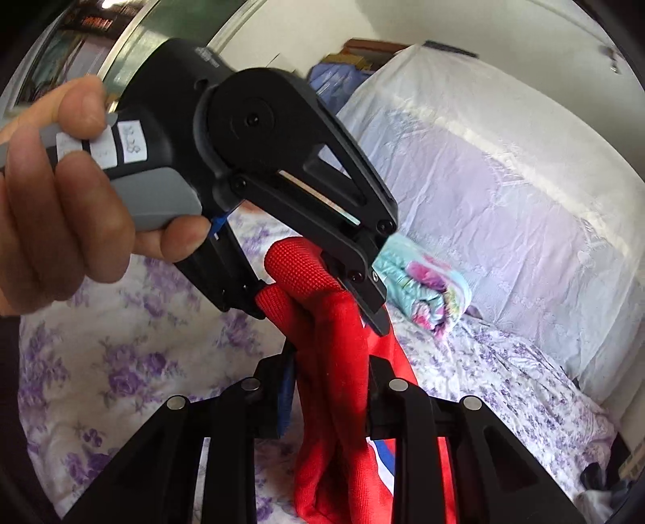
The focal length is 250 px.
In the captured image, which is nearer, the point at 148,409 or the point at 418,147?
the point at 148,409

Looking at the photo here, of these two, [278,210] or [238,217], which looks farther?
[238,217]

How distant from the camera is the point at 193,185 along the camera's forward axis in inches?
2.98

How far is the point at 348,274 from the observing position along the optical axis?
0.108 metres

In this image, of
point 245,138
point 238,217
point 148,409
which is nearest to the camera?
point 245,138

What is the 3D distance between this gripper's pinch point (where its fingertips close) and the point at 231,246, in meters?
0.074

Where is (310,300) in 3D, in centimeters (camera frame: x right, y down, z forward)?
(-0.5, 1.0, 10.1)

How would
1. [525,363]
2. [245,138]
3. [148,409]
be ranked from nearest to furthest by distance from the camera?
[245,138]
[148,409]
[525,363]

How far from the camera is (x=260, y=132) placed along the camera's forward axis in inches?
2.72

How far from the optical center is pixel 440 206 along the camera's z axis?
821 mm

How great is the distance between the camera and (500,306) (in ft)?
2.359

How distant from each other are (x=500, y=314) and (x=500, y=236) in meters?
0.280

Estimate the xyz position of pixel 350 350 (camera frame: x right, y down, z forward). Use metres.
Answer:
(0.009, 0.026, 0.085)

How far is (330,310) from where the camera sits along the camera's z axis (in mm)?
91

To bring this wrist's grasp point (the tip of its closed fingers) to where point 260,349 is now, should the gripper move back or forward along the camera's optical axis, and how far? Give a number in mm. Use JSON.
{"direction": "forward", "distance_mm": 69}

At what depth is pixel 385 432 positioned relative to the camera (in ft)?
0.223

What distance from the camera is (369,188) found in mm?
83

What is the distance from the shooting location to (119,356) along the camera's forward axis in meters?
0.105

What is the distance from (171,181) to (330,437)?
117 mm

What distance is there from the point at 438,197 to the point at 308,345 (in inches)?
35.05

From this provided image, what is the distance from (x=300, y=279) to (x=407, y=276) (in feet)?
1.523

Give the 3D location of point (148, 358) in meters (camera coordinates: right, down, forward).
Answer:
(-0.109, 0.052, 0.119)

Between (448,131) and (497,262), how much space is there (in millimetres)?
536

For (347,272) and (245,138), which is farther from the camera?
(347,272)

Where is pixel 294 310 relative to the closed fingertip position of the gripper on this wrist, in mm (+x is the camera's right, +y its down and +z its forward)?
(-15, -21, -18)

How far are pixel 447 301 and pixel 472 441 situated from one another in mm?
469

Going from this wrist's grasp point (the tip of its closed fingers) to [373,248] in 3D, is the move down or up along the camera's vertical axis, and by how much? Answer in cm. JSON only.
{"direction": "up", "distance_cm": 4.8}
